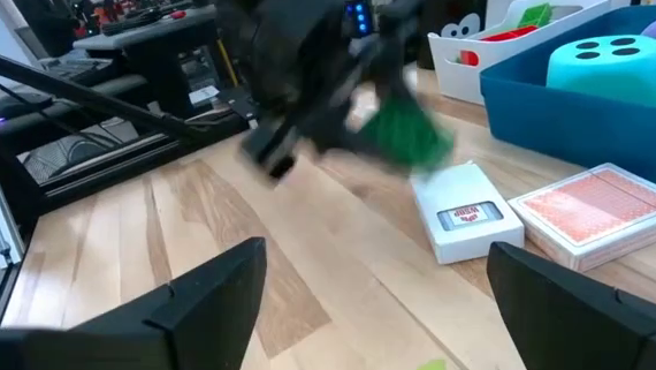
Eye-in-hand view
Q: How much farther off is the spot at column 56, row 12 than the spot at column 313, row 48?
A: About 296.2cm further away.
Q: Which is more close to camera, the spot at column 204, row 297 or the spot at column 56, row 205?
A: The spot at column 204, row 297 is nearer the lens.
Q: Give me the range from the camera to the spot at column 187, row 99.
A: 94.7cm.
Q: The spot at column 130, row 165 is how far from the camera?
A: The depth is 53.9cm.
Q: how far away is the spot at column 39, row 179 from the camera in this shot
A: Roughly 54.2cm.
